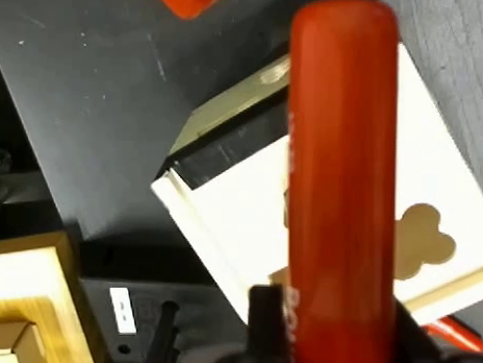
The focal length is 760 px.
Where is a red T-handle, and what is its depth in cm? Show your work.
Location: (344, 186)
Edge pixels: (289, 250), (394, 251)
Size in the image = sqrt((394 - 289)**2 + (251 - 250)**2) = 105 px
True size ~ 1.9 cm
Depth = focal length * true size / size in the image = 760 * 1.9 / 105 = 13.8 cm
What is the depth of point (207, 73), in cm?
51.8
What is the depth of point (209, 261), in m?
0.433
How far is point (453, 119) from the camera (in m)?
0.504
